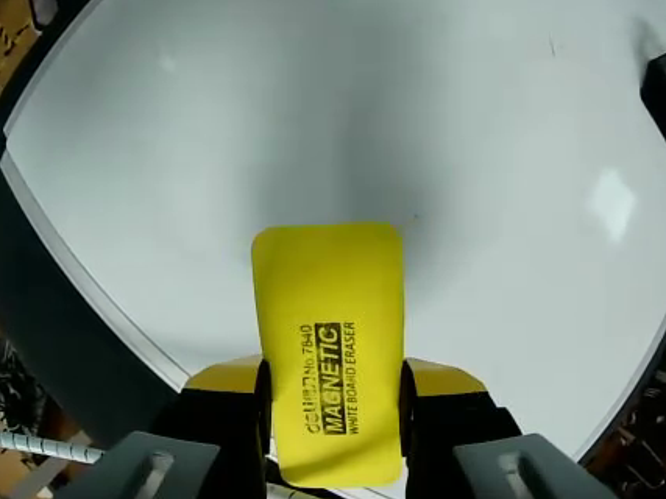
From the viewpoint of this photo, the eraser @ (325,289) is 10 cm away.
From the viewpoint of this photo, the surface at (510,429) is 6 cm away.
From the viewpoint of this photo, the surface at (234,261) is 18 cm away.
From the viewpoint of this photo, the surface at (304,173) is 17 cm away.
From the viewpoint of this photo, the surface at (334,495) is 19 cm away.
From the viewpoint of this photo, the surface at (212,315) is 18 cm away.
